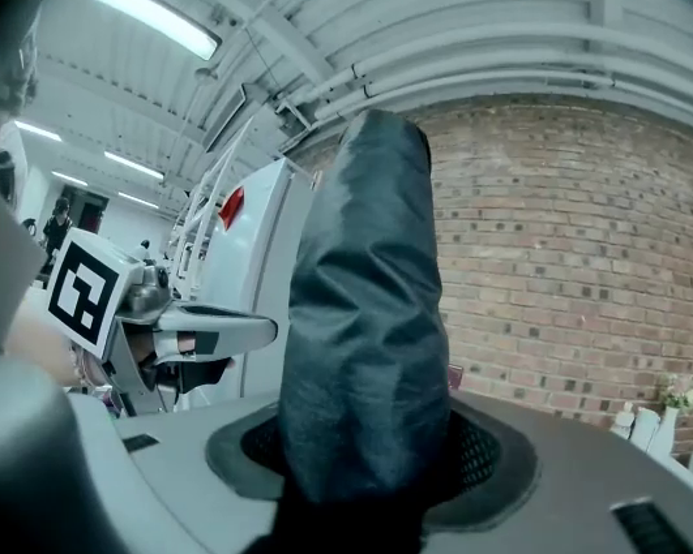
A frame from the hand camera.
Prompt: depth from camera for the umbrella near 364,310
Response: 61 millimetres.

Prompt: depth from camera for the spot at 209,297
Response: 709 millimetres.

Prompt: depth from camera for the spot at 540,381
Response: 460 millimetres.

Prompt: depth from camera for the spot at 338,318
Response: 63 millimetres.

Prompt: depth from camera for the spot at 273,365
Response: 637 millimetres.

Prompt: depth from camera for the spot at 513,360
Response: 545 millimetres.

Prompt: Out of the spot at 196,270 and the spot at 420,127, which is closer in?
Response: The spot at 196,270.

Prompt: distance from the spot at 540,381 to the spot at 338,318?
Response: 890 millimetres.

